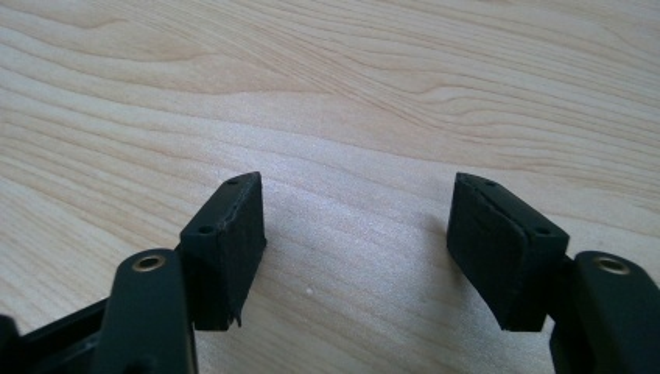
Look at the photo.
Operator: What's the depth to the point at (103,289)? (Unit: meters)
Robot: 0.100
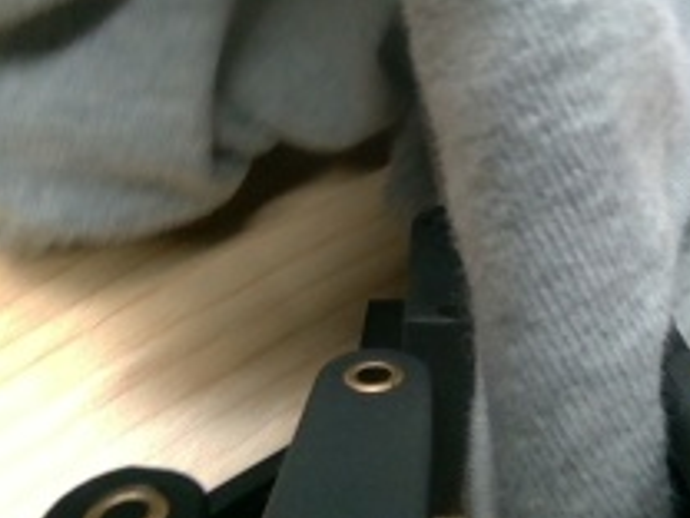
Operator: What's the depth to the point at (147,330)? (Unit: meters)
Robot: 0.136
